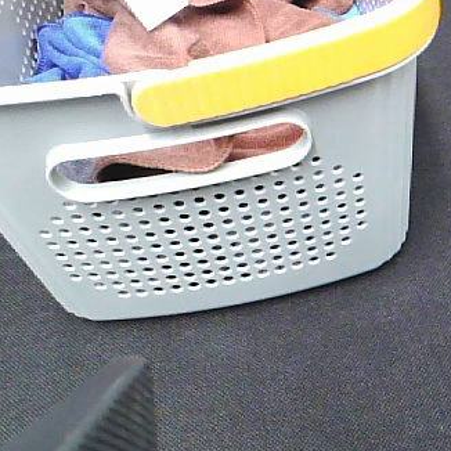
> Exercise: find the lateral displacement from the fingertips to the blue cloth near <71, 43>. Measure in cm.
Left by 17.6 centimeters.
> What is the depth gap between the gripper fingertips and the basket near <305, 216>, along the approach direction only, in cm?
25.0 centimeters.
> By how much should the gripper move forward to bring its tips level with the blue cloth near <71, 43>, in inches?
15.8 inches.
